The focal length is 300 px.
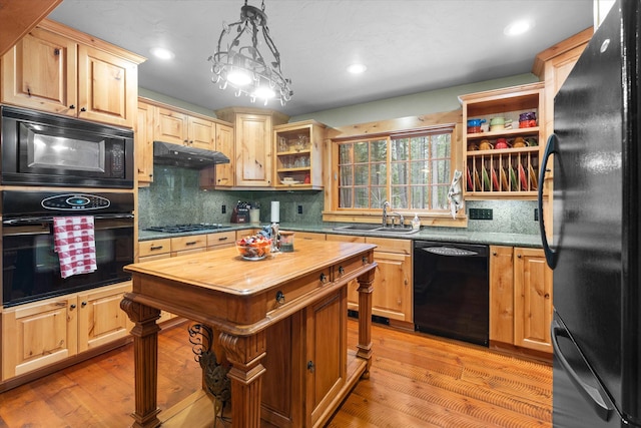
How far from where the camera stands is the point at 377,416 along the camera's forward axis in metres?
1.71

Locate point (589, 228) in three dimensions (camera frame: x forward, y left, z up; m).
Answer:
(0.75, -0.68, -0.04)

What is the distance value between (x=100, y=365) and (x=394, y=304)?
248cm

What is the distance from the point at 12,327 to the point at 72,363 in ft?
1.79

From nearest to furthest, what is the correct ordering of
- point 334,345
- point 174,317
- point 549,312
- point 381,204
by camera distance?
point 334,345 → point 549,312 → point 174,317 → point 381,204

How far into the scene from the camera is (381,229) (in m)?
3.46

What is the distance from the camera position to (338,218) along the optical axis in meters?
3.94

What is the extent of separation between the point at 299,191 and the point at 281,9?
2.55m

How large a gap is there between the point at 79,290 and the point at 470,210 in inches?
138

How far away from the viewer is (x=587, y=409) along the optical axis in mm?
776

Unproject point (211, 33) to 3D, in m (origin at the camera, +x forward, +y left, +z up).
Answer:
(2.22, 0.81, 1.35)

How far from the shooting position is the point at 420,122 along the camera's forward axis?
332 centimetres

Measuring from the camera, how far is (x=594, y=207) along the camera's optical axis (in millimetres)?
714

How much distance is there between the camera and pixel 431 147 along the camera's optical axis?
3.39m

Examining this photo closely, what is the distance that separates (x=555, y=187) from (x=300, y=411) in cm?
148

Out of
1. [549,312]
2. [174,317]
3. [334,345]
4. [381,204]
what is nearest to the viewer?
[334,345]

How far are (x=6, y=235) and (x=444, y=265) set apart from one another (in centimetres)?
315

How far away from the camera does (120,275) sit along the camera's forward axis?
95.5 inches

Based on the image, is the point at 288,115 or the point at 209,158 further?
the point at 288,115

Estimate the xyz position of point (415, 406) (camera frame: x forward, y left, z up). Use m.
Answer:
(1.79, -0.57, -1.16)

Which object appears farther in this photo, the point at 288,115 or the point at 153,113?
the point at 288,115

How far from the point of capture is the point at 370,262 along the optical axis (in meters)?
2.07

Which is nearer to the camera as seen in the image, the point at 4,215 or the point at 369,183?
the point at 4,215
